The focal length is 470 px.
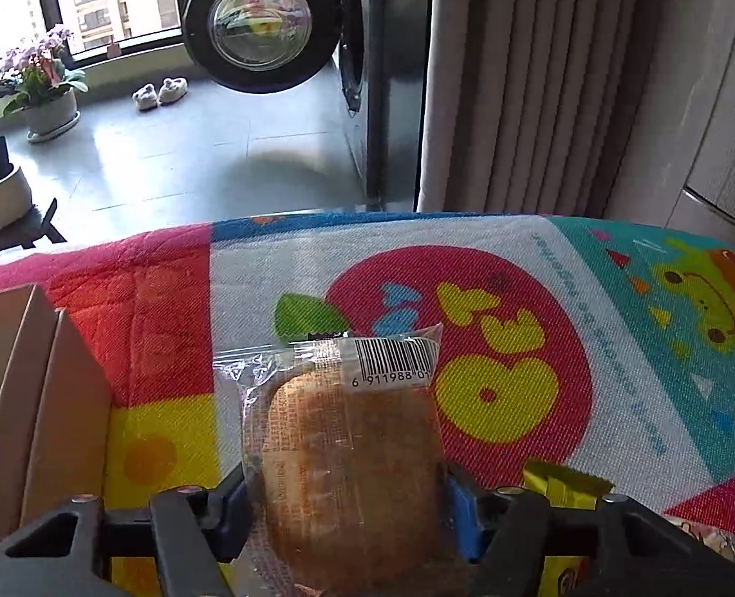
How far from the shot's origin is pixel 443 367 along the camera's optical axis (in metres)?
0.201

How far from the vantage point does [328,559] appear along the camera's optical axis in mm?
99

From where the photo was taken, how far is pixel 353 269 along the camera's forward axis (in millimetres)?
241

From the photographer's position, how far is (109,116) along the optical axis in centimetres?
180.6

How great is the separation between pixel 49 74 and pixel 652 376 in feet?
7.669

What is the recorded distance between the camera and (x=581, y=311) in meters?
0.227

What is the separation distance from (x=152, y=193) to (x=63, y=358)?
135.4 cm

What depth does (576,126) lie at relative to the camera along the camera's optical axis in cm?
62.7

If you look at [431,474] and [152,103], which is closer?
[431,474]

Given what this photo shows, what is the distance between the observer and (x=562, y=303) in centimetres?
23.0

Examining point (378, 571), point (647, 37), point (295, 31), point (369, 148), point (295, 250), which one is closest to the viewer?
point (378, 571)

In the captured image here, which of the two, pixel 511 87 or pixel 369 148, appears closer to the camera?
pixel 511 87

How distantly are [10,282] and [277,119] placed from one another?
61.74 inches

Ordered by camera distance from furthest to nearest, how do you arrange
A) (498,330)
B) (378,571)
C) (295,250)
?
1. (295,250)
2. (498,330)
3. (378,571)

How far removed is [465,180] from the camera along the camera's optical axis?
690 millimetres

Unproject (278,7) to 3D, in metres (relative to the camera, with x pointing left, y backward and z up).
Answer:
(0.265, -1.298, 0.925)

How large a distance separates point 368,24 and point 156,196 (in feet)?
2.631

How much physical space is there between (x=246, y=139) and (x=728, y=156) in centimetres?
145.3

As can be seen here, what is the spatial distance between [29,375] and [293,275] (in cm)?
13.7

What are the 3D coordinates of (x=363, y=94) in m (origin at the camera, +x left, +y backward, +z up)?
(0.006, -1.123, 0.510)

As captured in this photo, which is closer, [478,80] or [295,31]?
[478,80]

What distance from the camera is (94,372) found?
0.176 m

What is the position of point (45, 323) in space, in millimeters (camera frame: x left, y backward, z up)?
(115, -144, -6)
